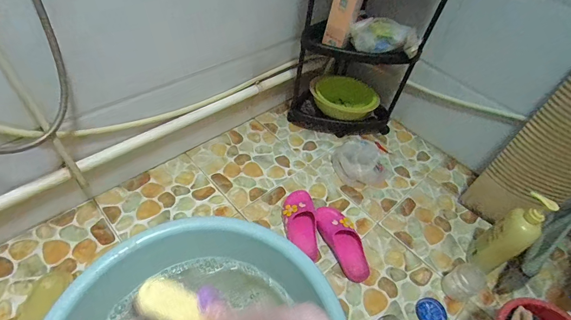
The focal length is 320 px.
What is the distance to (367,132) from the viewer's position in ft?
3.954

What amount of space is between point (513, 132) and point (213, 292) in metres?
0.947

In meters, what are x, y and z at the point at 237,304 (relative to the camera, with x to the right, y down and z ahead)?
(-0.088, 0.266, 0.592)

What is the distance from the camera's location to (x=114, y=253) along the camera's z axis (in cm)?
53.0

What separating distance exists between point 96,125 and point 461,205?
43.88 inches

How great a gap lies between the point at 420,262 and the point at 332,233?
0.852ft

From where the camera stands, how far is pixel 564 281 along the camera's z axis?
33.44 inches

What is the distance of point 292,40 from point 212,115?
40.7cm

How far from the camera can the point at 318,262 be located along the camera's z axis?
89.2cm

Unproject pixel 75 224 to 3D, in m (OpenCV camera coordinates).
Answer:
(-0.577, 0.178, 0.884)

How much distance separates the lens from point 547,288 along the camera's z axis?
853 mm

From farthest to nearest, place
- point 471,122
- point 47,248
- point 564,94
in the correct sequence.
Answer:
1. point 471,122
2. point 47,248
3. point 564,94

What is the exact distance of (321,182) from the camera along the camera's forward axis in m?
1.074

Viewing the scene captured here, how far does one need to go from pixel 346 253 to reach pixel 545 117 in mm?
638

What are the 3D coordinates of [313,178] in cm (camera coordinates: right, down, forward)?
(9.4, 6.1, 108.2)

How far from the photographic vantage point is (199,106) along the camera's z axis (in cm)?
107.9

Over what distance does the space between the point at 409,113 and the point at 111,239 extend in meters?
1.114

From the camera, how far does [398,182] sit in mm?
1087

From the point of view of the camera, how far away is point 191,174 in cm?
103.8

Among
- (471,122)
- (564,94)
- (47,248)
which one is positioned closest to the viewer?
(564,94)

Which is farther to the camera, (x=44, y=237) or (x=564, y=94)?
(x=44, y=237)

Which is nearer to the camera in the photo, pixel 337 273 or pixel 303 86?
pixel 337 273

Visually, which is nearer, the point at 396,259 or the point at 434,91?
the point at 396,259
